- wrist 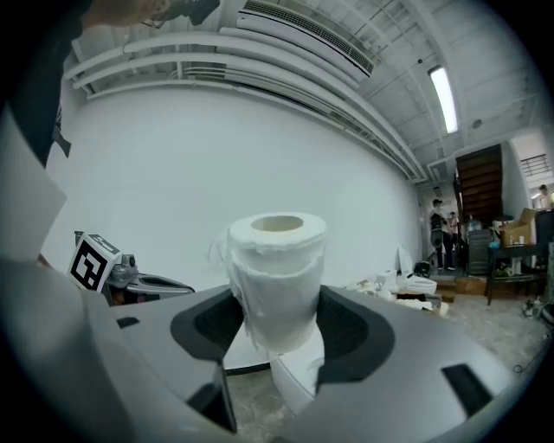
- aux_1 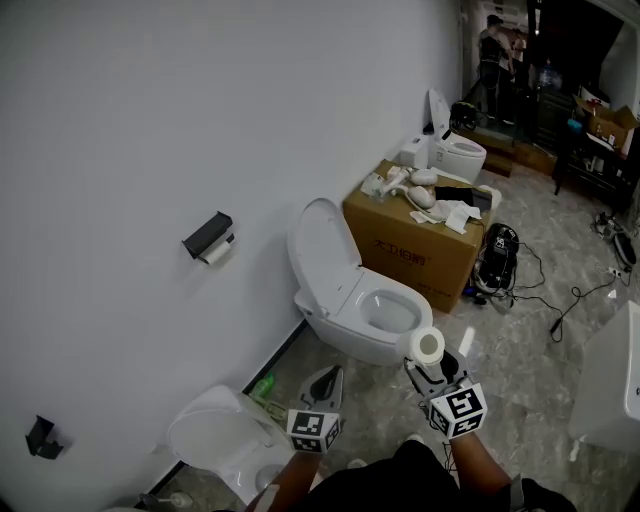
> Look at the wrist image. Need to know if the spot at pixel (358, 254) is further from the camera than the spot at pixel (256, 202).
yes
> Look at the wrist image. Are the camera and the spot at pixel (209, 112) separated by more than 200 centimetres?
no
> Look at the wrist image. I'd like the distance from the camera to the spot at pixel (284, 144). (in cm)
Roughly 111.2 centimetres from the viewpoint.
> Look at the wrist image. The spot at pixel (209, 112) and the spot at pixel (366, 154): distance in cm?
Around 218.8 centimetres.
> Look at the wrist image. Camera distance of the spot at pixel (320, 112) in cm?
I'd say 128.9 centimetres.
